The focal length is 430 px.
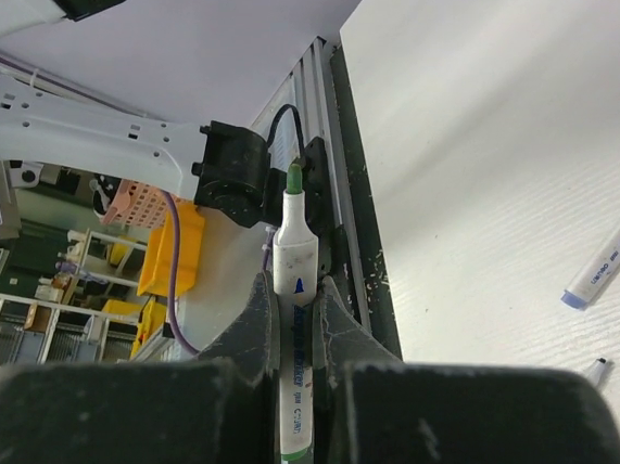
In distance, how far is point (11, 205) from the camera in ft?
2.14

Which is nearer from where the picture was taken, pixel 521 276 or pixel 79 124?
pixel 521 276

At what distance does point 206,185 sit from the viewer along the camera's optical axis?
400mm

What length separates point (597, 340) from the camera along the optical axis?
0.727 ft

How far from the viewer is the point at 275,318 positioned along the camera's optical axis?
10.4 cm

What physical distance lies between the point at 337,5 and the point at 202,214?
0.47 m

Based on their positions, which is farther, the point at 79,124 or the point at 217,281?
the point at 217,281

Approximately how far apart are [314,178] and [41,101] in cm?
28.4

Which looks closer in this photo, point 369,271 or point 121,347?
point 369,271

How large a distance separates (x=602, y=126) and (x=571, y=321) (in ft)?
0.39

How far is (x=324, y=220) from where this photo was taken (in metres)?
0.47

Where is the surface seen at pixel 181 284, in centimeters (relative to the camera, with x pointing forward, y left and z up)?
(78.9, 24.0, -9.8)

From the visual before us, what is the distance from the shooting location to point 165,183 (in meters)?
0.40

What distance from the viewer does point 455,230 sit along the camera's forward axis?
32.3 cm

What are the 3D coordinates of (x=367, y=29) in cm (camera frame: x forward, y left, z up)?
(53.0, -7.2, 25.4)

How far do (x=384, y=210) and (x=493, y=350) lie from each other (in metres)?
0.17

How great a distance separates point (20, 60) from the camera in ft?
2.13

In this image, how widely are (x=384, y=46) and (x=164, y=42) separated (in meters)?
0.36

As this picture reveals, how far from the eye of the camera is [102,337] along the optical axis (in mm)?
3381

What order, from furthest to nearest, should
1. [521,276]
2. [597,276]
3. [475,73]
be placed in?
1. [475,73]
2. [521,276]
3. [597,276]

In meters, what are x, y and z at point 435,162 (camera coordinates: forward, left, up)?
(0.363, -0.107, 0.060)

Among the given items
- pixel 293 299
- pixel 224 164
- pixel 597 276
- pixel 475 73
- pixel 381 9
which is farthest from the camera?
pixel 381 9

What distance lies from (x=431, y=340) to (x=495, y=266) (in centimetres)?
7.2
